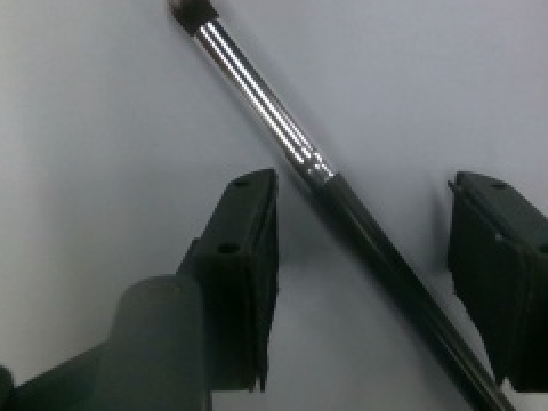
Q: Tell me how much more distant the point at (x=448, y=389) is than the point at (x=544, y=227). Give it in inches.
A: 1.6 inches
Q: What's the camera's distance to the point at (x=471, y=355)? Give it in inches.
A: 4.2 inches
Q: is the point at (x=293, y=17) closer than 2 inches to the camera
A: no
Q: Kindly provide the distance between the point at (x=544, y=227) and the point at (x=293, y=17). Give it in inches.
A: 2.6 inches
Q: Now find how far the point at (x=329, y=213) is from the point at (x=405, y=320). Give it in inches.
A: 1.2 inches
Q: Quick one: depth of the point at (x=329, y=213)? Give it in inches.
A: 4.2 inches
